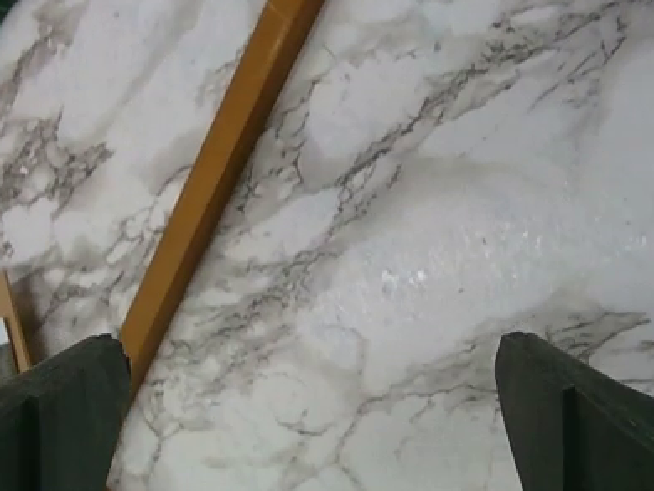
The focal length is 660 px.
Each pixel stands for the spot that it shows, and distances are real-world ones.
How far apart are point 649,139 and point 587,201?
0.032m

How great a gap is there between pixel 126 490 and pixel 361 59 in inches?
11.54

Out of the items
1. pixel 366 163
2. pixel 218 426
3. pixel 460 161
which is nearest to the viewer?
pixel 460 161

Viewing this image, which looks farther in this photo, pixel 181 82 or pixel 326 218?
pixel 181 82

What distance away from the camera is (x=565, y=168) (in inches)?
10.25

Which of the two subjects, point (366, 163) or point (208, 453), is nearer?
point (366, 163)

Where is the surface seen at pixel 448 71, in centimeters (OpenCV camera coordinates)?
(5.3, -7.5, 28.6)

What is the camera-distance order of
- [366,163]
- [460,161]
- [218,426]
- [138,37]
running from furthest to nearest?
[138,37] > [218,426] > [366,163] > [460,161]

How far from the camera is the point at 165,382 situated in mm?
384

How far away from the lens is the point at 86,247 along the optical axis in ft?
1.376

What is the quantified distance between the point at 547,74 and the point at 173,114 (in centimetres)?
20.8

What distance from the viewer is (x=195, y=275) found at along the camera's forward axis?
369mm

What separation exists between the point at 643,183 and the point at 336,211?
5.35 inches

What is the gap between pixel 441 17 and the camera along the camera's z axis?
287 mm

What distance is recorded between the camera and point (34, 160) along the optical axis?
446 millimetres

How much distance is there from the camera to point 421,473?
297 millimetres

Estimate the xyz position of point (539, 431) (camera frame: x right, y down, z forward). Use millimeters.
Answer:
(39, 34, 119)

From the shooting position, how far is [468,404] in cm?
28.4

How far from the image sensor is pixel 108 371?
0.136 metres

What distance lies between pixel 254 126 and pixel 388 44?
3.17 inches

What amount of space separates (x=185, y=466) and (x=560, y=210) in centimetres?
25.4

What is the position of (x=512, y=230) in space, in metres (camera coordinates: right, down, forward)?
(0.077, -0.006, 0.272)
